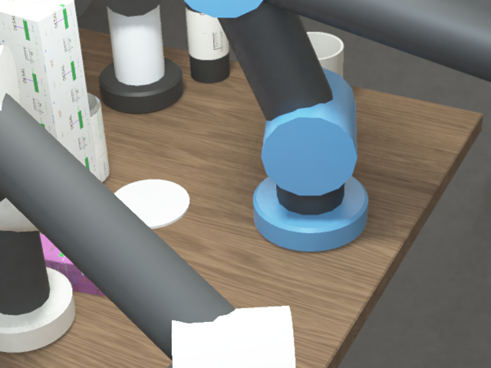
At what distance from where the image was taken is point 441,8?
969mm

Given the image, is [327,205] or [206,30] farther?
[206,30]

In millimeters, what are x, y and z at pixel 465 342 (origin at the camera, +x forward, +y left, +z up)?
(2043, -435, -314)

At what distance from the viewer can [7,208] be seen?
0.990 meters

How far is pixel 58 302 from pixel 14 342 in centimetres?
6.1

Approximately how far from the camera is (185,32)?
3212 millimetres

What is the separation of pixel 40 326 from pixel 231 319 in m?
0.349

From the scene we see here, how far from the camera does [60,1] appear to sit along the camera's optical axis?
43.36 inches

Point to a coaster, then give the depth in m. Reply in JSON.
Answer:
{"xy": [156, 202], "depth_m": 1.291}

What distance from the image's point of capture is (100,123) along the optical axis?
1292mm

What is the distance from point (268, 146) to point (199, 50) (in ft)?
1.379

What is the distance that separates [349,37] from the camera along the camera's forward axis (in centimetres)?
314.2

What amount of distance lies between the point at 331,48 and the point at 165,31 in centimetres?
181.9

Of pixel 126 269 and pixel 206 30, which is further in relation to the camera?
pixel 206 30

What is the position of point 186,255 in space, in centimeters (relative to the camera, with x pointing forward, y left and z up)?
(120.7, 6.9, -8.4)

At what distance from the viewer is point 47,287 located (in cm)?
109.7

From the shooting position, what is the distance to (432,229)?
2346 millimetres

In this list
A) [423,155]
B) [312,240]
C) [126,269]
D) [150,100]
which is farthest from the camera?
[150,100]
